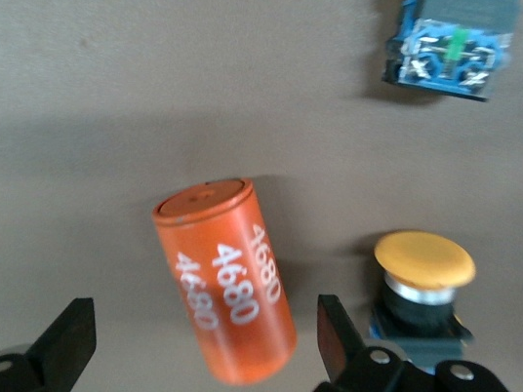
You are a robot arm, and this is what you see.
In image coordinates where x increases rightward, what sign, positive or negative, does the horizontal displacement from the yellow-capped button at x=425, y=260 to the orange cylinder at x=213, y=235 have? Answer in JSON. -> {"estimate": "negative"}
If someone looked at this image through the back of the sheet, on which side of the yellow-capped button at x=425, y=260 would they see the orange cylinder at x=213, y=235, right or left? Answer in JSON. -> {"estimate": "right"}
